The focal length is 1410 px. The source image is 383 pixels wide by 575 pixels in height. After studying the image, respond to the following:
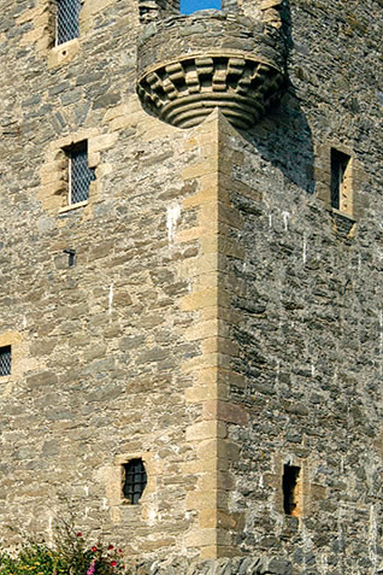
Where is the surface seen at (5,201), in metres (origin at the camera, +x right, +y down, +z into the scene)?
(-3.49, -1.61, 26.37)

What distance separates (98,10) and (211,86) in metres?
3.69

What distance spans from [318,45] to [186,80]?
166 inches

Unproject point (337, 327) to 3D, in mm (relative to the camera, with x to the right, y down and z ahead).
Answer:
(2533, 692, 24750)

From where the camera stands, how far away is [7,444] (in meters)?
25.1

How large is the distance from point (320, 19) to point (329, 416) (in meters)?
7.37

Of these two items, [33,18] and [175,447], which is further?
[33,18]

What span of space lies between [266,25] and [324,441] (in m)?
6.94

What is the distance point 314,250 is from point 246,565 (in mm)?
6115

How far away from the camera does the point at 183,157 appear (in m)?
23.1

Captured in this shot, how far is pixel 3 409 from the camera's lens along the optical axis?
83.3ft

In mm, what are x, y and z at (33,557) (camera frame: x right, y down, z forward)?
(-2526, 4312, 22406)

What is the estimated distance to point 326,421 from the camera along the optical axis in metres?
24.0

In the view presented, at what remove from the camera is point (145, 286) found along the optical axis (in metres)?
23.2

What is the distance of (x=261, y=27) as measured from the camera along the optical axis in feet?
75.7

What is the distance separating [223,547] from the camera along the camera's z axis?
21.4 meters

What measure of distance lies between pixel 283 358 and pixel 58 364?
4.00 metres

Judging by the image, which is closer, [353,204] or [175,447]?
[175,447]

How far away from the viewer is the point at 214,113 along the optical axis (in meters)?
22.8

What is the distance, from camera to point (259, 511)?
22.2 meters
